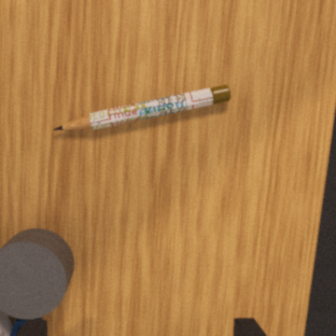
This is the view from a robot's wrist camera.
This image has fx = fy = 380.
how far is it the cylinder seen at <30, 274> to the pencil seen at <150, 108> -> Around 12.6 cm.
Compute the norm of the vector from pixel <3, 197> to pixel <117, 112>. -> About 9.6 cm.
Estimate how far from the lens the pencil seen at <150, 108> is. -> Looks like 23.7 cm.
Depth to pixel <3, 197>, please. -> Maybe 24.8 cm.
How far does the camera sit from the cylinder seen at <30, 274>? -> About 22.9 cm from the camera.
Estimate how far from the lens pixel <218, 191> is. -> That's 25.8 cm.
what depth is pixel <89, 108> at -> I'd say 24.4 cm.
